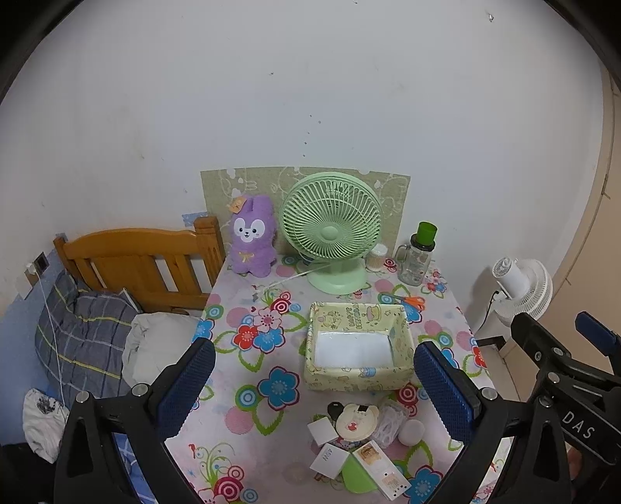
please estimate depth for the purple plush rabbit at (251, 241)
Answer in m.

Its depth is about 0.63 metres.

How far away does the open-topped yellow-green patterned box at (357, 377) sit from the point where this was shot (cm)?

About 37 centimetres.

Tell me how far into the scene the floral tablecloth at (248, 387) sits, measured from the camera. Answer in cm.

Roughly 43 centimetres.

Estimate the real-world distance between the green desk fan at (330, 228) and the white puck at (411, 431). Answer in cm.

43 centimetres

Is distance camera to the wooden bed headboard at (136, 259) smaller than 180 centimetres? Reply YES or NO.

YES.

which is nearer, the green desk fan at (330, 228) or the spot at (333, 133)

Pretty sure it's the green desk fan at (330, 228).

